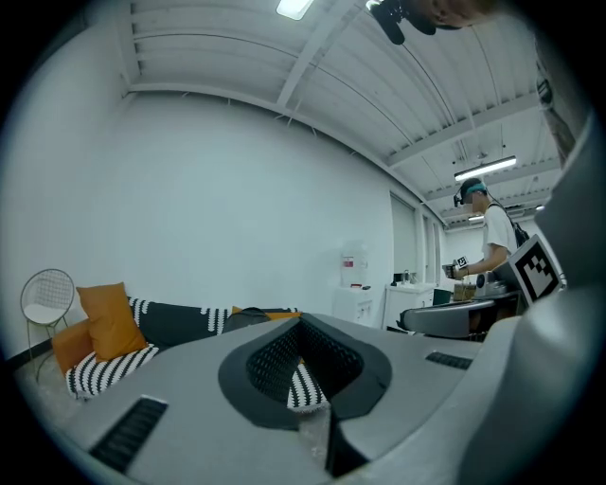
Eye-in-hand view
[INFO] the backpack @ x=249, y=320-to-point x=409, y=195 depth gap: 7 feet
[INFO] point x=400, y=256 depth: 8 feet
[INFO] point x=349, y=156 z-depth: 6 feet
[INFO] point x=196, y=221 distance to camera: 3 feet
